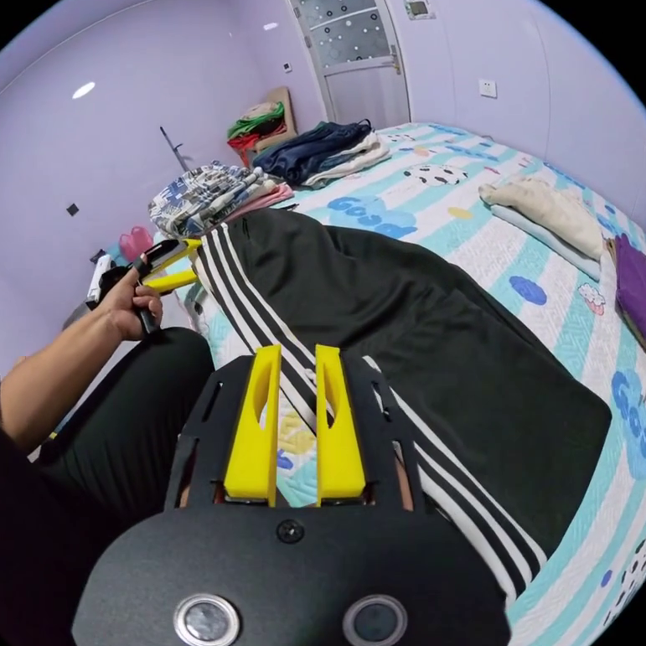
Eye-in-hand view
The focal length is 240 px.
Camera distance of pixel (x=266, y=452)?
around 2.5 inches
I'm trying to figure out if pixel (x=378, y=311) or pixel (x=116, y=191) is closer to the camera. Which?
pixel (x=378, y=311)
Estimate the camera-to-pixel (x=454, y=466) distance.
around 6.6 inches
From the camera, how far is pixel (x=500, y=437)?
around 6.8 inches
